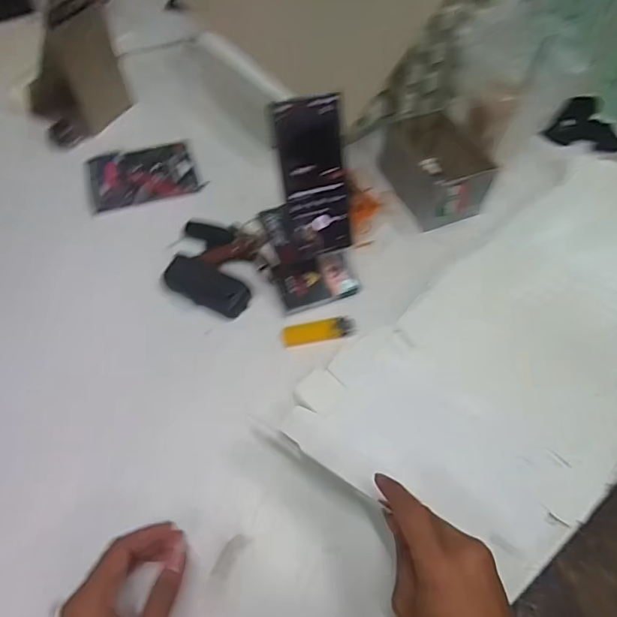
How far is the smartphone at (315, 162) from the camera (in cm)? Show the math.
Edges: (304, 97), (316, 251)
Real span parallel to the image plane ≈ 16.2 cm
Span in pixels = √((316 - 304)² + (251 - 97)²) = 154 px
Focal length ≈ 450 px
Depth = focal length × real span / span in pixels = 450 × 16.2 / 154 = 47.3 cm
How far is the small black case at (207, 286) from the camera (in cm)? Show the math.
Edges: (168, 265), (246, 308)
Real span parallel to the image plane ≈ 10.6 cm
Span in pixels = √((246 - 168)² + (308 - 265)²) = 89 px
Depth = focal length × real span / span in pixels = 450 × 10.6 / 89 = 53.6 cm
